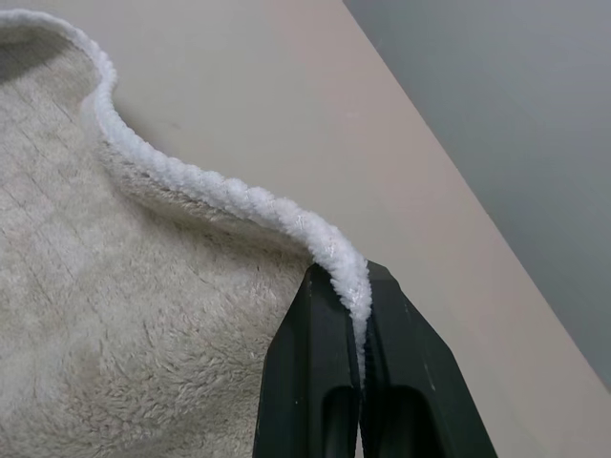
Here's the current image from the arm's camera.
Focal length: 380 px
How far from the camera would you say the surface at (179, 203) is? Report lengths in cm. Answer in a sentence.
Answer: The depth is 9.1 centimeters.
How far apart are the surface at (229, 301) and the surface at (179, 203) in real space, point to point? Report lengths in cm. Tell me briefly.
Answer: Just about 2.7 centimeters.
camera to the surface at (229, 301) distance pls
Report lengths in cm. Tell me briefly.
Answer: About 9.5 centimeters.
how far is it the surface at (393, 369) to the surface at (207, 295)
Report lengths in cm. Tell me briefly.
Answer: Looks like 5.4 centimeters.
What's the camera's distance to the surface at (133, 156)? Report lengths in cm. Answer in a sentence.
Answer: The depth is 9.5 centimeters.
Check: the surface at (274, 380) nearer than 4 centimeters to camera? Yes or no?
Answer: no
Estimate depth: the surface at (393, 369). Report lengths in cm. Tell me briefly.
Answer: Roughly 6.1 centimeters.
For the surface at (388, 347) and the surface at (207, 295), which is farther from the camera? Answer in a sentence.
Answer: The surface at (207, 295) is more distant.
